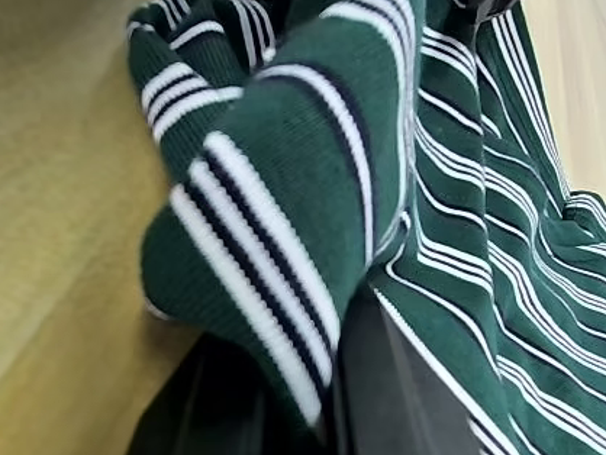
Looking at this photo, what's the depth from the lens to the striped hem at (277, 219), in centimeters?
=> Estimated at 6.2 cm.
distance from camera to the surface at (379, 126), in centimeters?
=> Its depth is about 7.5 cm.
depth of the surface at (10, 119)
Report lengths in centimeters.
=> Roughly 8.9 cm.
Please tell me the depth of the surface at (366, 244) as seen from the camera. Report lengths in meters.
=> The camera is 0.072 m from the surface at (366, 244).
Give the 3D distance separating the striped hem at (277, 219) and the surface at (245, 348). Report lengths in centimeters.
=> About 1.9 cm apart.
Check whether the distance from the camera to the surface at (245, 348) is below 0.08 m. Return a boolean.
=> True
